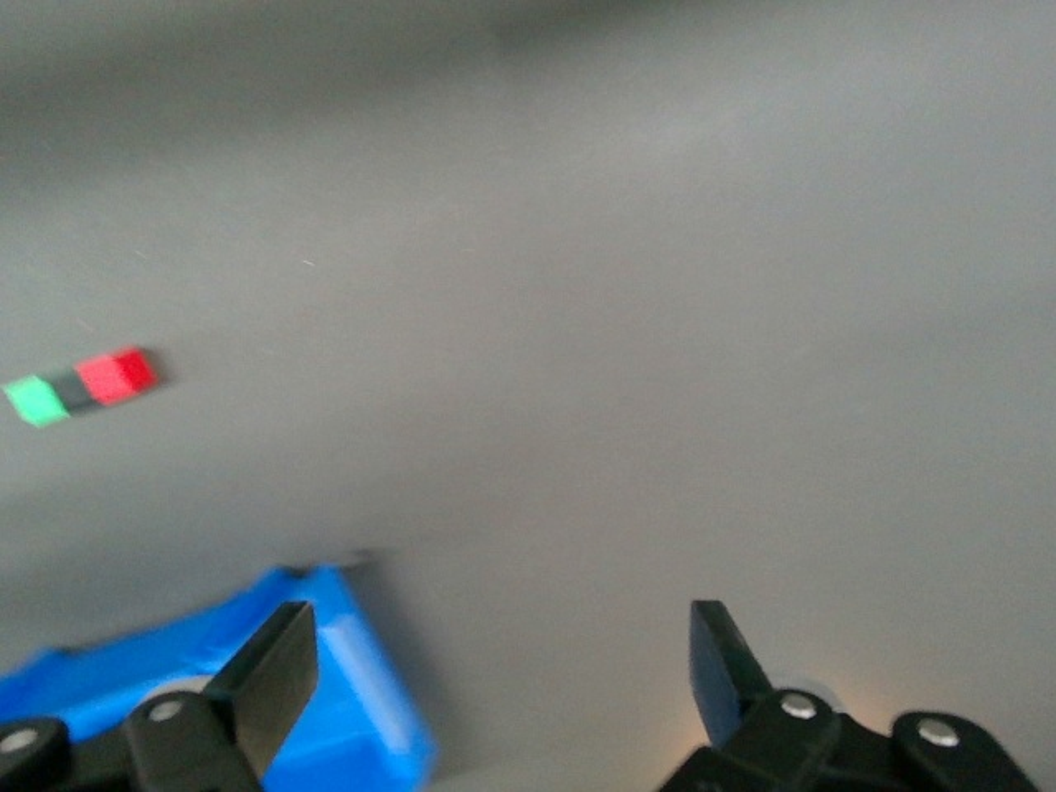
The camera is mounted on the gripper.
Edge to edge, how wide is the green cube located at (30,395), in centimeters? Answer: 3.9
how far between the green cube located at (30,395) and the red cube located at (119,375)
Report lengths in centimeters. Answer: 9.6
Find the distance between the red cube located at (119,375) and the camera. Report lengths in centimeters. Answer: 55.5
